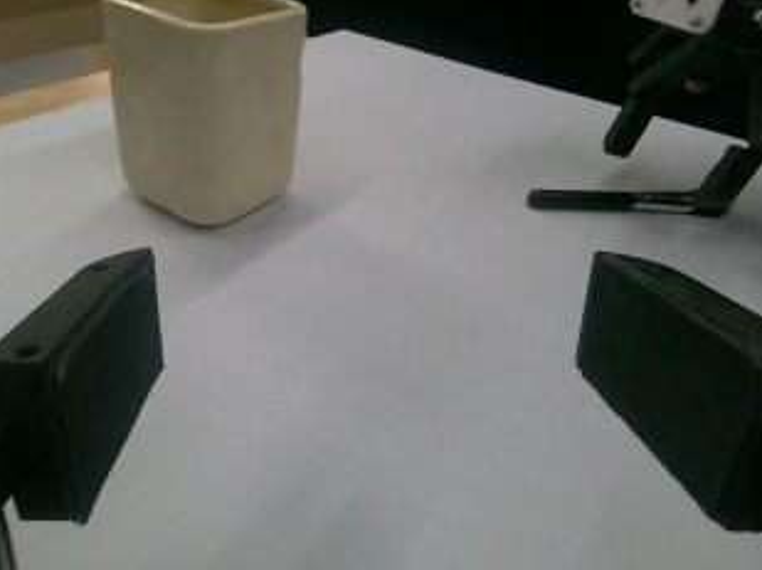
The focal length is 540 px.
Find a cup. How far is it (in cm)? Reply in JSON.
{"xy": [205, 33], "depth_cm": 23.1}
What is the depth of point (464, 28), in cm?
80.2
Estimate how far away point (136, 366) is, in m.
0.09
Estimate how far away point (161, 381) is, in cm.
21.4
